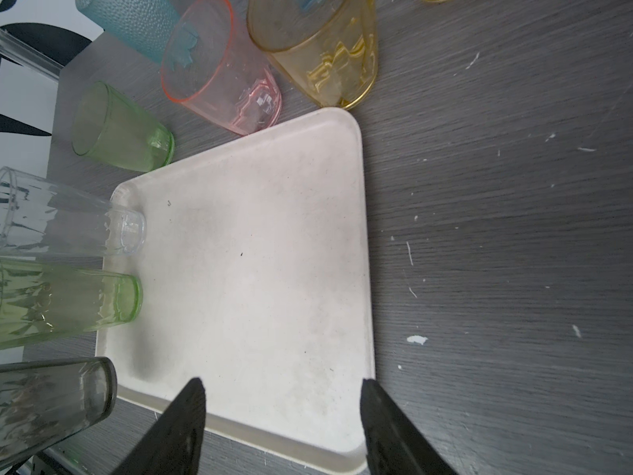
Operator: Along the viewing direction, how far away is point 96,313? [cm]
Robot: approx. 27.4 cm
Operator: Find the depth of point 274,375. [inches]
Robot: approx. 9.2 in
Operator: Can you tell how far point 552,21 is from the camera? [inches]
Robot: approx. 7.5 in
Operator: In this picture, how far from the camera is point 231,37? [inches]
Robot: approx. 7.5 in
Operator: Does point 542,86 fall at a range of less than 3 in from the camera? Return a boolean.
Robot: false
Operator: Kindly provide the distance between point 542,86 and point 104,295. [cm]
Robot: approx. 42.8 cm
